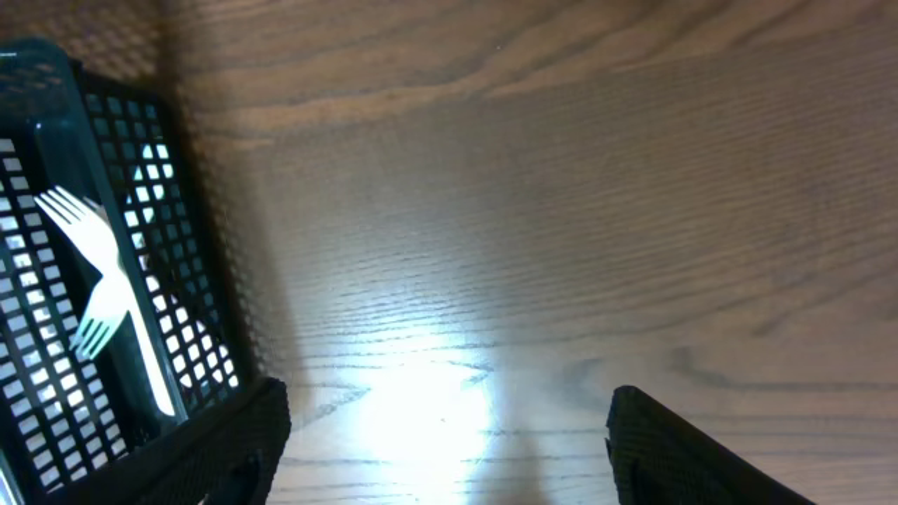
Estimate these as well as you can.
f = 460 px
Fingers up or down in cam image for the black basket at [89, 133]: up
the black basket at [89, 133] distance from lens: 22.0 cm
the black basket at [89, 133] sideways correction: left: 17.5 cm
